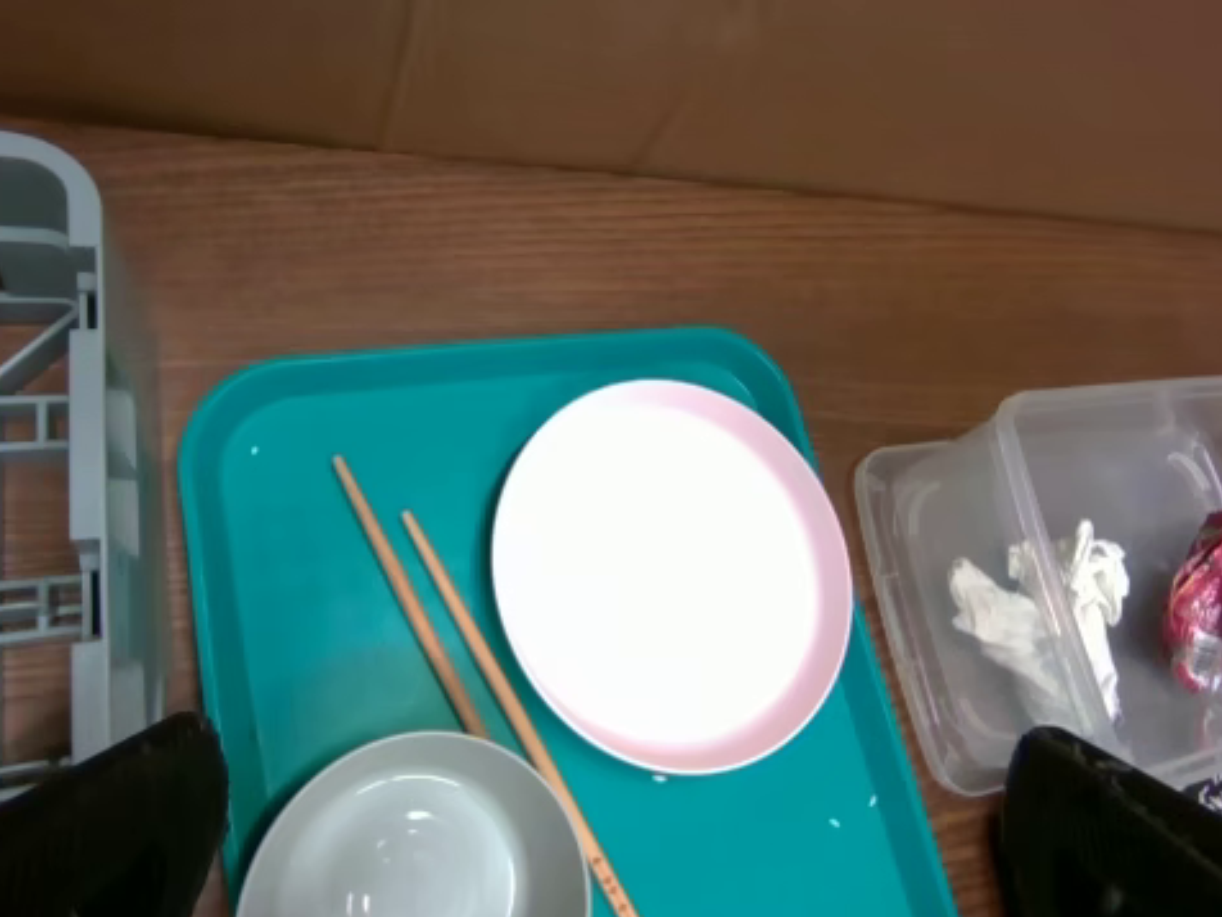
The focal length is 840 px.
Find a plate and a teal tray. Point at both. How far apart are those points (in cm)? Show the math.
Plate: at (673, 568), depth ≈ 40.8 cm
Teal tray: at (786, 838), depth ≈ 38.9 cm
Gap in the image plane ≈ 13.4 cm
Depth gap = 40.8 - 38.9 = 1.9 cm
Total distance = √(gap in the image plane² + depth gap²) = √(13.4² + 1.9²) = 13.5 cm
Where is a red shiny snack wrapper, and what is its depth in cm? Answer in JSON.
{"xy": [1202, 594], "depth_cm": 51.0}
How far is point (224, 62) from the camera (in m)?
0.359
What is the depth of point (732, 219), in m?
0.505
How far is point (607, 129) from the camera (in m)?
0.445
